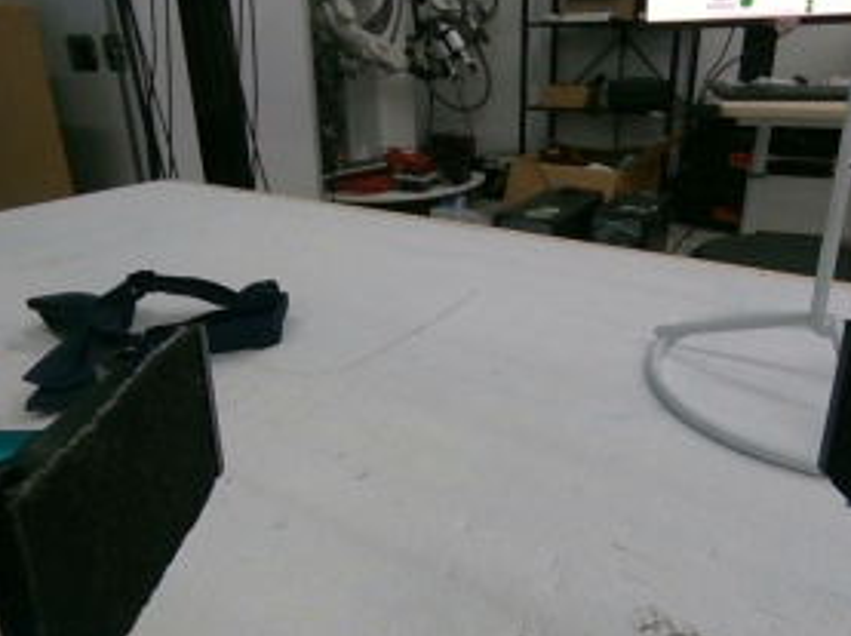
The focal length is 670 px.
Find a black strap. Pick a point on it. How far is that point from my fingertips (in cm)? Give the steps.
Where the fingertips would meet: at (502, 363), depth: about 11.2 cm
Black strap: at (87, 318), depth: about 31.0 cm
Ahead = object depth - fingertip depth = 31.0 - 11.2 = 19.8 cm
Right of the fingertips: about -17.8 cm
Down from the fingertips: about -0.9 cm
Total distance = sqrt(ahead^2 + right^2 + down^2) = sqrt(19.8^2 + (-17.8)^2 + (-0.9)^2) = 26.6 cm
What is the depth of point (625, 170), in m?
2.488
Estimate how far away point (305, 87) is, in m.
2.510
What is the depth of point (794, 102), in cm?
133.8
